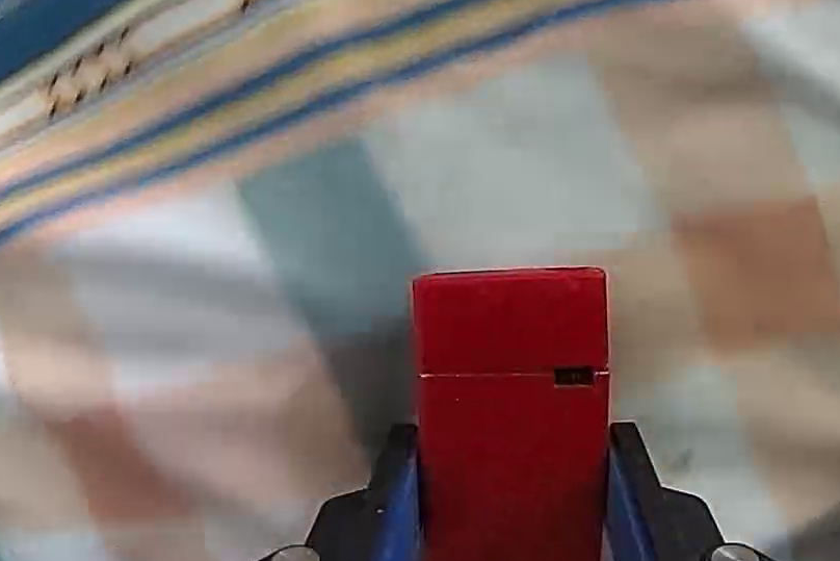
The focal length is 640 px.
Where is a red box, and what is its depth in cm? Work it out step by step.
Position in the image: (513, 441)
Edge pixels: (414, 445), (611, 441)
Apparent size = √((611 - 414)² + (445 - 441)²) = 197 px
Real size ≈ 3.2 cm
Distance = focal length × real size / apparent size = 640 × 3.2 / 197 = 10.4 cm
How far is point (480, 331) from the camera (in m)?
0.10
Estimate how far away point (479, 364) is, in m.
0.10
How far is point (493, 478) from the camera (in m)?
0.10
